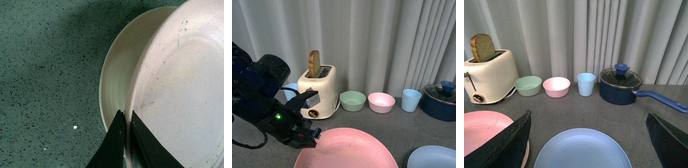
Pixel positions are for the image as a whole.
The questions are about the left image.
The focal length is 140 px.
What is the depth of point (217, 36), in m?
0.15
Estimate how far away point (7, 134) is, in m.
0.16
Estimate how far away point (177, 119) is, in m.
0.14
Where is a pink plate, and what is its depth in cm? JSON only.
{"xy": [178, 87], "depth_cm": 13.5}
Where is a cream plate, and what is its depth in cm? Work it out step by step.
Location: (117, 77)
Opposite edges: (100, 110), (153, 9)
Size in the image = √((153 − 100)² + (110 − 9)²) = 114 px
Physical size ≈ 13.4 cm
Depth = focal length × physical size / size in the image = 140 × 13.4 / 114 = 16.5 cm
